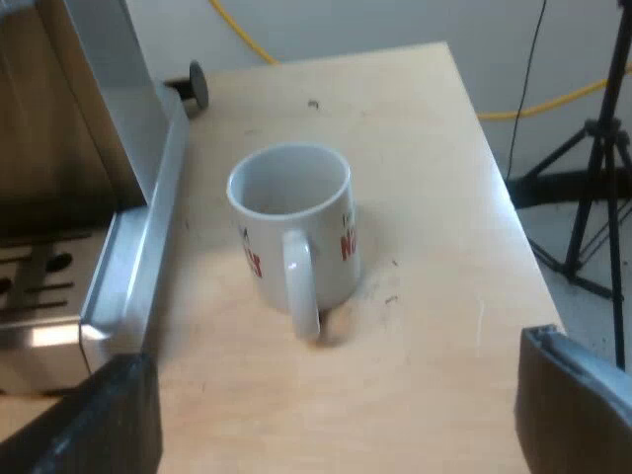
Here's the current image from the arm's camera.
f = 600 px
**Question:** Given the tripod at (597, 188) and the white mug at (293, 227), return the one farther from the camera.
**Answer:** The tripod.

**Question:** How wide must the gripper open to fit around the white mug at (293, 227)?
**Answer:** 7.5 centimetres.

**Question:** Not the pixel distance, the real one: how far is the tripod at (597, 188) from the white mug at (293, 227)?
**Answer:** 101.5 centimetres.

